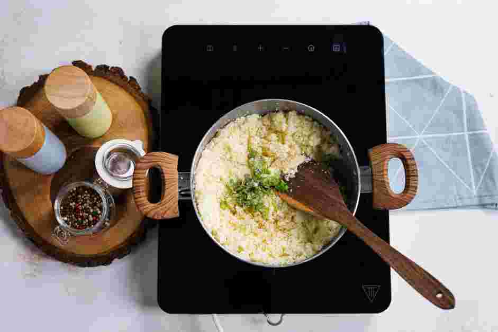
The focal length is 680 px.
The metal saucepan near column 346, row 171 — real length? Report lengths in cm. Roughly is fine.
32 centimetres.
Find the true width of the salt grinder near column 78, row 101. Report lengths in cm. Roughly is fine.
My estimate is 5 centimetres.
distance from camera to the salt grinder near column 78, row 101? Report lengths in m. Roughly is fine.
0.78 metres or so.
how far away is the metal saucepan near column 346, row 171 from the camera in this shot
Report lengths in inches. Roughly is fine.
31 inches or so.
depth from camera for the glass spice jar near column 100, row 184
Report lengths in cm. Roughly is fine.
Somewhere near 86 centimetres.
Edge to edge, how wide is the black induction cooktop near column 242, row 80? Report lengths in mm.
261 millimetres, roughly.
